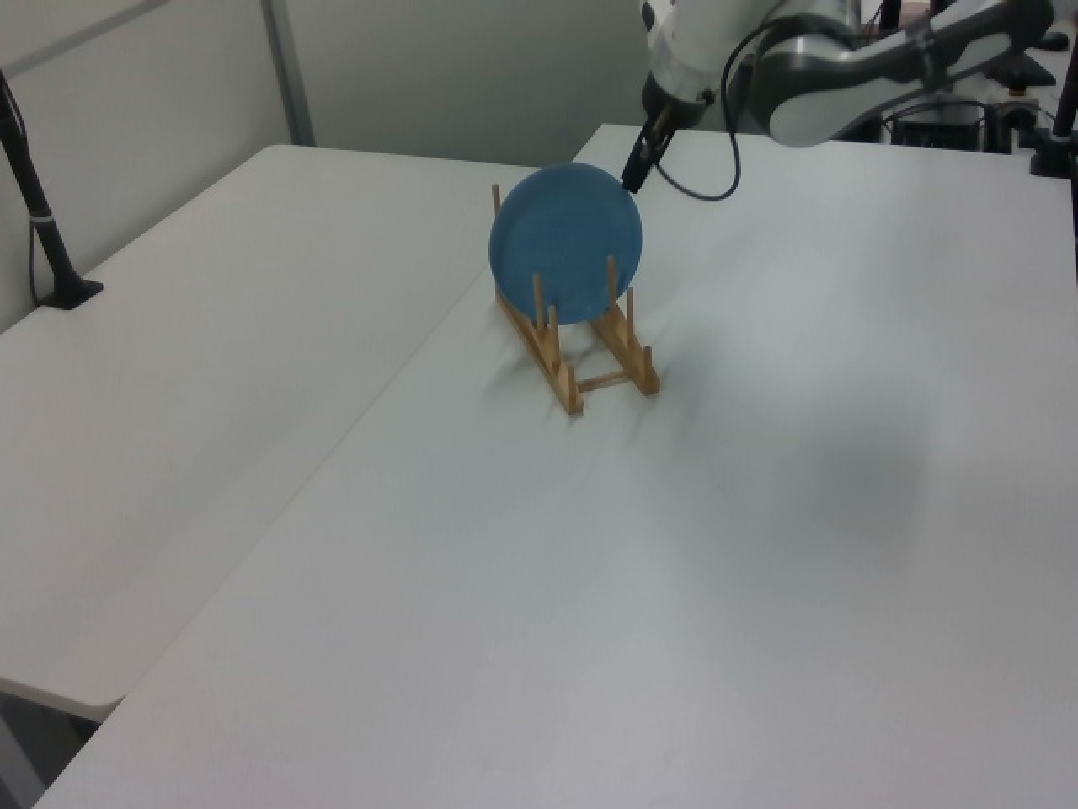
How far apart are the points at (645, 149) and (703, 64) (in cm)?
13.3
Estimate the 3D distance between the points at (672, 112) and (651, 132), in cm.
4.5
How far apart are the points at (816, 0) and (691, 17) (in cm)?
11.4
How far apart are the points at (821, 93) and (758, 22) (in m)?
0.108
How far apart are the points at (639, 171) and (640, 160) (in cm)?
1.9
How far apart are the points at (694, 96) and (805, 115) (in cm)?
15.7
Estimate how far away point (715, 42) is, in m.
0.979
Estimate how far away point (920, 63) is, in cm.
88.2
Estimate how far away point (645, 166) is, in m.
1.129
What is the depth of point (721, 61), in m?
1.007
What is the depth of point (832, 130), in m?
0.947
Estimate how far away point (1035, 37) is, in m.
0.864
